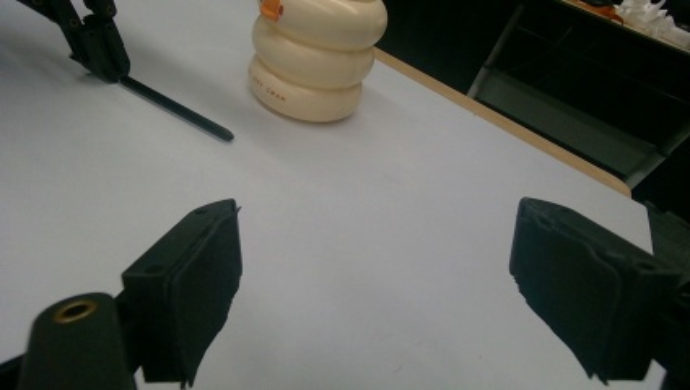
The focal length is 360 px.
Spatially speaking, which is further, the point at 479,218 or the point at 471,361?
the point at 479,218

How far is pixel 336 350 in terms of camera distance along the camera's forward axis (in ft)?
0.557

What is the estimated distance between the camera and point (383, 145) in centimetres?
31.4

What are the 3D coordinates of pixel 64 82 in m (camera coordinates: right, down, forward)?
(-0.202, -0.082, 0.254)

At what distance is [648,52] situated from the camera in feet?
2.910

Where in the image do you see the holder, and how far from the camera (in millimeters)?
(318, 56), 261 millimeters

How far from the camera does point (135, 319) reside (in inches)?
2.45

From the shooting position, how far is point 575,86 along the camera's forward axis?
153.4 cm

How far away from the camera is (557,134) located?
5.323ft

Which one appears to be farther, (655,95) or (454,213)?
(655,95)

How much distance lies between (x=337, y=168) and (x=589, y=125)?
1690mm

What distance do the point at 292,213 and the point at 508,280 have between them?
0.149 metres

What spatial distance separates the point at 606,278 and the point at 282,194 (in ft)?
0.632

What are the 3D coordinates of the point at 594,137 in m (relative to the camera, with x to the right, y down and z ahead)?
(1.104, -0.254, 1.548)

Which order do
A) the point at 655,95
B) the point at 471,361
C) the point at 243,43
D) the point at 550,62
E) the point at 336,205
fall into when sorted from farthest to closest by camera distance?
the point at 550,62
the point at 655,95
the point at 243,43
the point at 336,205
the point at 471,361

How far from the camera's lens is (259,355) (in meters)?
0.158

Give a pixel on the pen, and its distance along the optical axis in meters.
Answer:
[174,111], 0.262 meters

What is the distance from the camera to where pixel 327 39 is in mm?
253

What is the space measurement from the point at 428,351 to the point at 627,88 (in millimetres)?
1740
